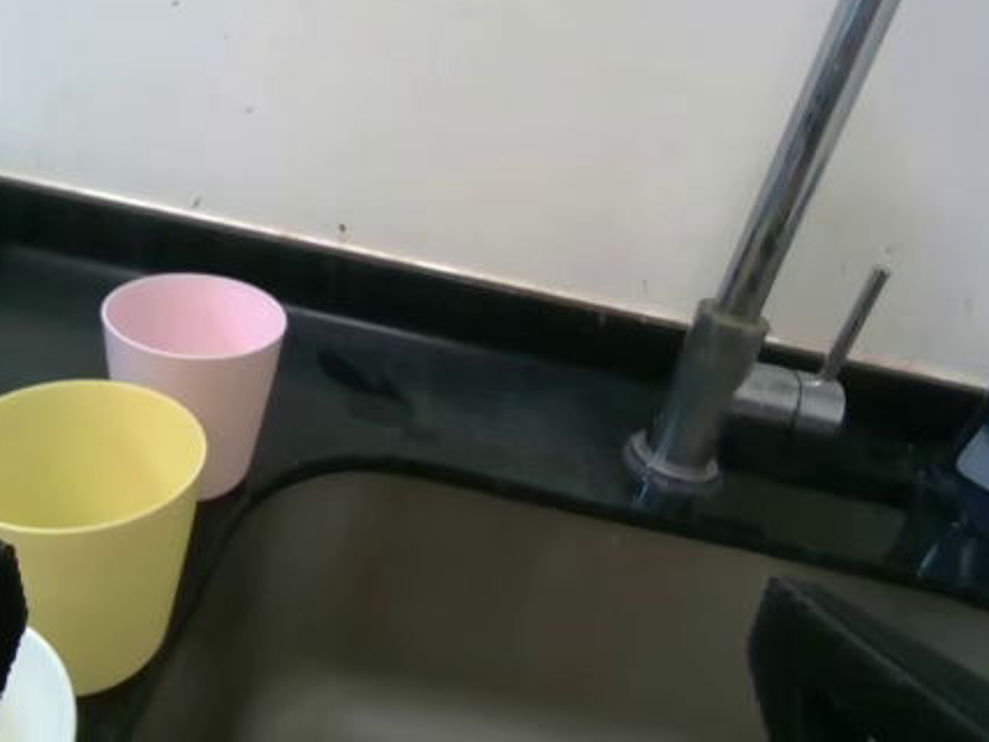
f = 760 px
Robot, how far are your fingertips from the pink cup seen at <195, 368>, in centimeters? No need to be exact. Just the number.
21
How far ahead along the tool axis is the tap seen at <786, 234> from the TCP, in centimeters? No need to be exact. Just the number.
27
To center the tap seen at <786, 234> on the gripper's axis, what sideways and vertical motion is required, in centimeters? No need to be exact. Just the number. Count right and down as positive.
[18, 5]
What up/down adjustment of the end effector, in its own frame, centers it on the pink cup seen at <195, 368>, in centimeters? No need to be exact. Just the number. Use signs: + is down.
8
